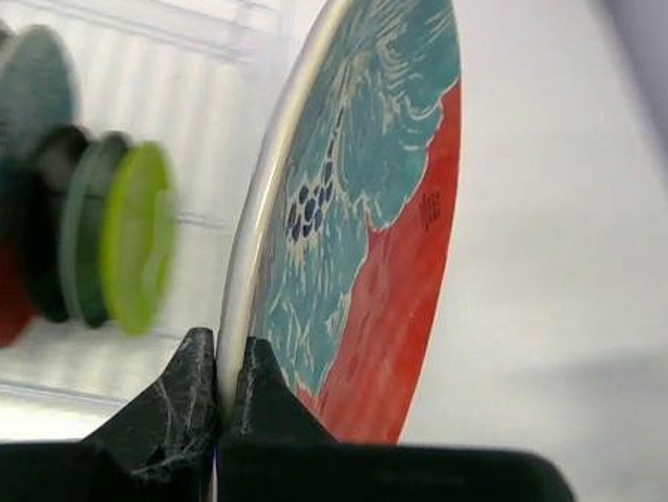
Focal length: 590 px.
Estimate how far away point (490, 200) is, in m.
0.645
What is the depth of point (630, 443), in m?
0.597
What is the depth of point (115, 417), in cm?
9.1
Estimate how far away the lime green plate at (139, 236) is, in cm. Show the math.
Actual size ~ 13.9 cm
Edges: (121, 328), (154, 142)
Apparent size = sqrt((154 - 121)**2 + (328 - 142)**2) = 189 px
Depth = focal length * actual size / apparent size = 590 * 13.9 / 189 = 43.4 cm
